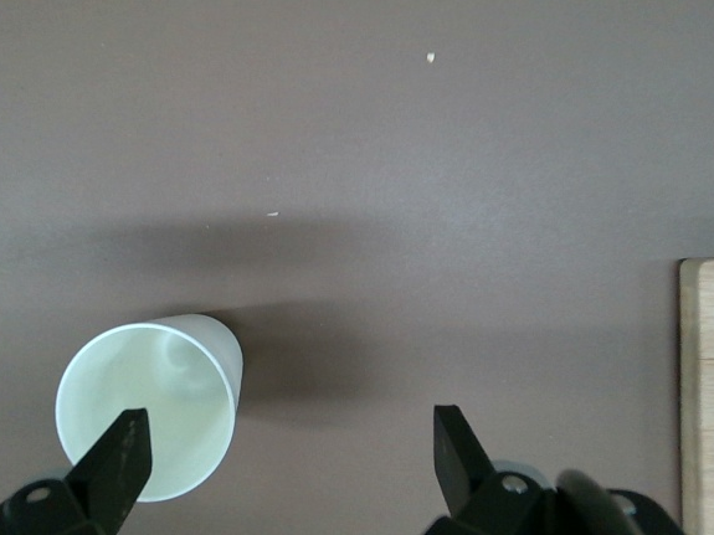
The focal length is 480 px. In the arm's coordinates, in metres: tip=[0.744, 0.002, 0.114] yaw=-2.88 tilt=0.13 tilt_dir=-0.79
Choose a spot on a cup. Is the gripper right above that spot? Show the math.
Cup: pixel (175, 366)
Where the gripper would land: (316, 341)
Error right in the image ~ -0.085 m
Error up in the image ~ -0.015 m
Image right, in the arm's axes = (cos(yaw), sin(yaw)) = (cos(-2.88), sin(-2.88)) = (-0.966, -0.259)
Image up, in the arm's axes = (-sin(yaw), cos(yaw)) = (0.259, -0.966)
Move = error right * image right + error up * image up = -0.085 * (-0.966, -0.259) + (-0.015) * (0.259, -0.966) = (0.078, 0.037) m
Goal = tip + move = (0.744, 0.002) + (0.078, 0.037) = (0.822, 0.039) m
Distance to move = sqrt(0.078**2 + 0.037**2) = 0.086 m
Lined up (within 0.02 m)? 0.086 >= 0.02, so no
